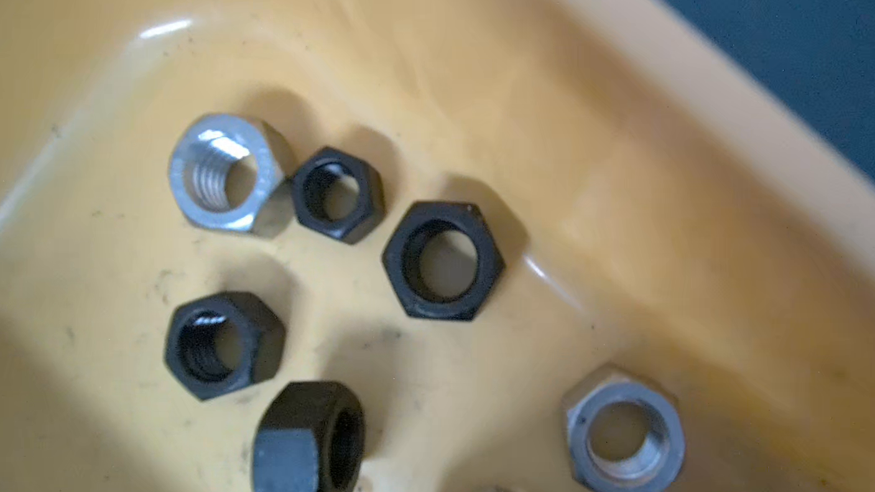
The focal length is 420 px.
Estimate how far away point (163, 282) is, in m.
0.102
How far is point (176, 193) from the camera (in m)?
0.089
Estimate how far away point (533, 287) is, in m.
0.098
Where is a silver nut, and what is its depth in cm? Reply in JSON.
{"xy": [631, 479], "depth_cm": 8.7}
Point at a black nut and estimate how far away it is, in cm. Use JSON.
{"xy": [308, 446], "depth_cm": 7.5}
